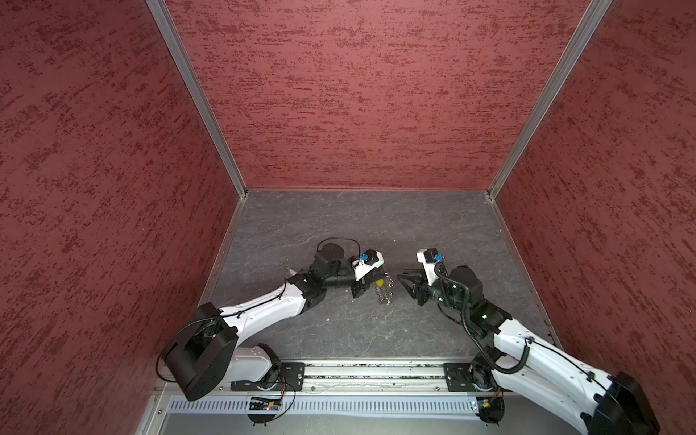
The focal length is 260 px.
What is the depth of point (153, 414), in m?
0.696
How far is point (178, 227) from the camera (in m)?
0.832
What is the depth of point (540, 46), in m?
0.808
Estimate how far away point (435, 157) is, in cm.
112.3
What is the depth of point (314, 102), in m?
0.935
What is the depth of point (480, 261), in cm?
100.7
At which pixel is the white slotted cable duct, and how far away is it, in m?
(224, 407), 0.711 m
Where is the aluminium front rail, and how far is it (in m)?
(427, 378), 0.764 m
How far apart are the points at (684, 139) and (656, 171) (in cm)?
7.5
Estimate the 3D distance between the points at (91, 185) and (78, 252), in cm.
14.1
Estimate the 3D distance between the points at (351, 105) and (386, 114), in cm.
13.5
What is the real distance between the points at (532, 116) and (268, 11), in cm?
94.6
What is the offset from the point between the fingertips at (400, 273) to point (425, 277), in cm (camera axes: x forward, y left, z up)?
-8.7, -5.3, 1.1
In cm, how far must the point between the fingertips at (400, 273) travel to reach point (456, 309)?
18.5
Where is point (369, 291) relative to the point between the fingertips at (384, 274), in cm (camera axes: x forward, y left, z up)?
15.6, 3.6, -9.5
